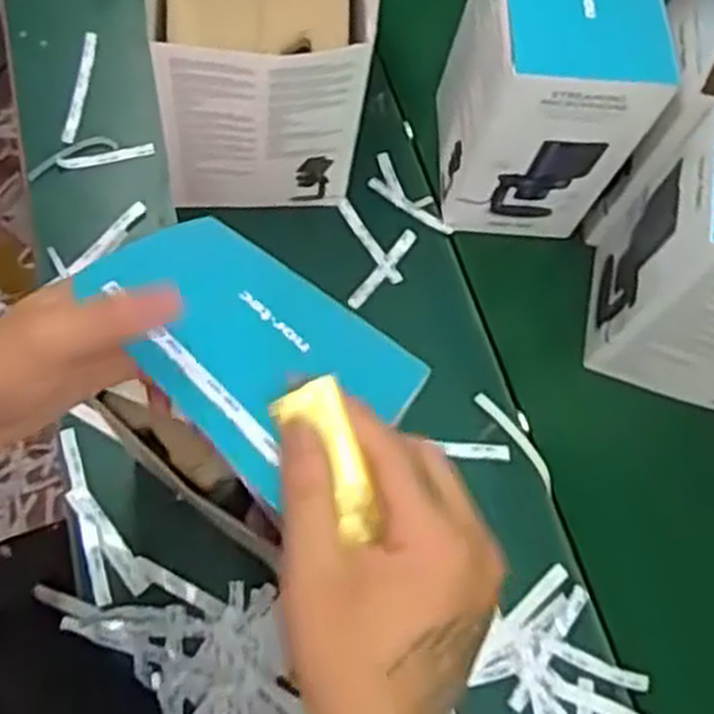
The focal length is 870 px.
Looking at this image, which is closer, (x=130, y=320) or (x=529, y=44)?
(x=130, y=320)

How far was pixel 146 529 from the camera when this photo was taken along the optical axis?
659 mm

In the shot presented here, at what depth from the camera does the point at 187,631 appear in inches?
24.98

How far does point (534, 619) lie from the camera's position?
26.21 inches

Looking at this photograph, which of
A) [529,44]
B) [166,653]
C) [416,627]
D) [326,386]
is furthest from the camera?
[166,653]

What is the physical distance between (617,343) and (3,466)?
1.046m

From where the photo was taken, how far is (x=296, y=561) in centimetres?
33.5

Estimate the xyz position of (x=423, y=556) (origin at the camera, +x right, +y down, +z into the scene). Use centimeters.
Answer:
(2.3, 6.7, 33.3)

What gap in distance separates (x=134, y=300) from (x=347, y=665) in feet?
0.493

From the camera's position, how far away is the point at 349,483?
1.211 feet

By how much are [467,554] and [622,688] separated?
1.266 feet

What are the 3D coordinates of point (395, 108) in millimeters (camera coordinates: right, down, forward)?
(36, -239, 805)

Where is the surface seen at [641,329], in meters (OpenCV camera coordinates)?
(0.206, -0.025, 0.652)

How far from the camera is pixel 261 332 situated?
42.4 cm

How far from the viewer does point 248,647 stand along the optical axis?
635 mm

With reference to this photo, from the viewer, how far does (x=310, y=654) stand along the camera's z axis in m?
0.321

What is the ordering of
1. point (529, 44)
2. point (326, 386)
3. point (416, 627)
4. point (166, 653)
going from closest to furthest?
point (416, 627)
point (326, 386)
point (529, 44)
point (166, 653)

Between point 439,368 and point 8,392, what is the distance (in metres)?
0.426

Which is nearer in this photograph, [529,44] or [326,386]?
[326,386]

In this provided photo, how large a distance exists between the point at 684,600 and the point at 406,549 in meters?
0.909

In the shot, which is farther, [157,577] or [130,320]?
[157,577]

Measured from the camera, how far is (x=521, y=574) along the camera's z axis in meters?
0.678

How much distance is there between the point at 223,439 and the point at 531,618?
373 millimetres
